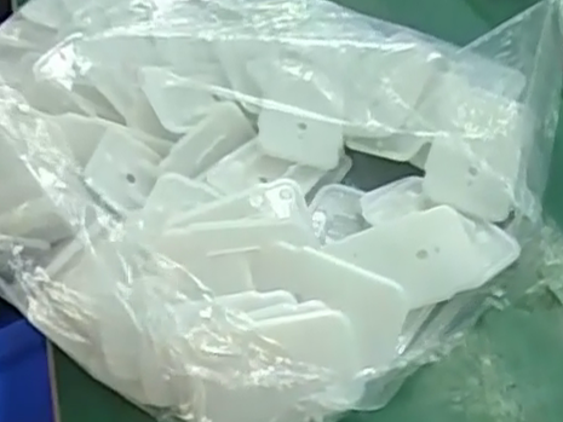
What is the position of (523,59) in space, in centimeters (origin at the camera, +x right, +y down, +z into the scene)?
(11.8, -7.4, 39.7)

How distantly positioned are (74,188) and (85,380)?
85mm

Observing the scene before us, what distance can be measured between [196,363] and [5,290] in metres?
0.119

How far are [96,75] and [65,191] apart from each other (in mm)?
84

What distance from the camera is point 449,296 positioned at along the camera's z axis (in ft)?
1.163

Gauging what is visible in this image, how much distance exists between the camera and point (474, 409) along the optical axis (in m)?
0.328

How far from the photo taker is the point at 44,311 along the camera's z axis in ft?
1.177

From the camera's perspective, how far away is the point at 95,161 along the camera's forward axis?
1.303 ft

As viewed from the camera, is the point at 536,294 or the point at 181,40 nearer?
the point at 536,294

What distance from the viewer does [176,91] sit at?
16.28 inches

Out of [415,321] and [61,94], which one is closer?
[415,321]

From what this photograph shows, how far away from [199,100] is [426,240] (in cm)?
14.0

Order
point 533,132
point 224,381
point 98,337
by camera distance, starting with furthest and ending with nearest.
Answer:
point 533,132
point 98,337
point 224,381

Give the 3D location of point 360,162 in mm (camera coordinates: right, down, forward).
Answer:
(41, -25, 423)

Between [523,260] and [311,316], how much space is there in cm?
10.6

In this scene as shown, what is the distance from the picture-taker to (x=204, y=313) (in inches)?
12.52

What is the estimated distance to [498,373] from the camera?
0.337 metres

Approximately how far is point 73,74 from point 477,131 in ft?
0.681

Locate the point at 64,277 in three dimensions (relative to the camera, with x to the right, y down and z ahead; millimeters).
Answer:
(-93, 29, 354)

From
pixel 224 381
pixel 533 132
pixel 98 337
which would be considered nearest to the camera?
pixel 224 381

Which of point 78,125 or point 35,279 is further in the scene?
point 78,125

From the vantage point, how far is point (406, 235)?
36.1 centimetres

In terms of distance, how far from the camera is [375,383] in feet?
1.074
